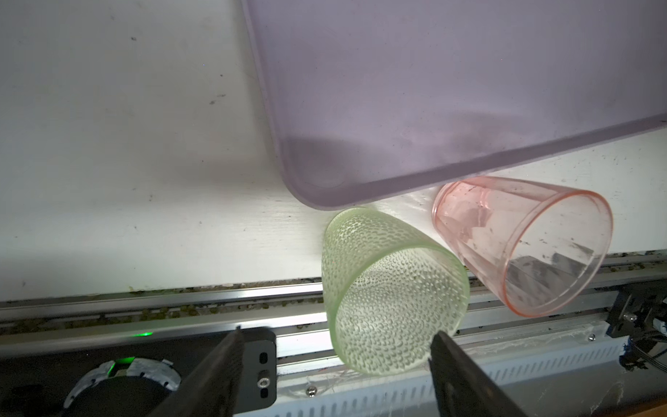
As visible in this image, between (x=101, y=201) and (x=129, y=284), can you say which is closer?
(x=101, y=201)

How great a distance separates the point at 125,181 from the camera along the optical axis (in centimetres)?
14.4

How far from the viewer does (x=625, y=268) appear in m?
0.291

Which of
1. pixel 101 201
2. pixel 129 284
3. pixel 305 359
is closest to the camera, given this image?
pixel 101 201

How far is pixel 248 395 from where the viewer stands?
209mm

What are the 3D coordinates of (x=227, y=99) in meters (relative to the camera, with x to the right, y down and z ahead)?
(-0.061, -0.059, 0.141)

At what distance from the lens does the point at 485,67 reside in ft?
0.540

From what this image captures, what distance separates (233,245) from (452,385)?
0.476ft

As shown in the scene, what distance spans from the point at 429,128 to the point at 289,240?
0.409 ft

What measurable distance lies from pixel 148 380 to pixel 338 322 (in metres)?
0.153

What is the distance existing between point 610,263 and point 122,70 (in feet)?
1.576

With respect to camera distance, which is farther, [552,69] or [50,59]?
[552,69]

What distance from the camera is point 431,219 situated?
0.659 ft

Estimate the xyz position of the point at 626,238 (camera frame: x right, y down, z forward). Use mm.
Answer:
(326, 31, 269)

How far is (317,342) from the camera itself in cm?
21.8

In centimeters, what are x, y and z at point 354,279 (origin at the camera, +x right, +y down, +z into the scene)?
(0.9, 2.9, 10.7)

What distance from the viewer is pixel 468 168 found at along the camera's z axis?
185 mm

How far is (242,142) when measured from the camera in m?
0.150

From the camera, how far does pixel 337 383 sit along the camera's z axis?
235 mm

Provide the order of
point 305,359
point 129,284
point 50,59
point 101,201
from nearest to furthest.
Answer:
1. point 50,59
2. point 101,201
3. point 129,284
4. point 305,359

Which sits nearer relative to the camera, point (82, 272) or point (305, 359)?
point (82, 272)

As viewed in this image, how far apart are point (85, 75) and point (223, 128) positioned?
68 millimetres
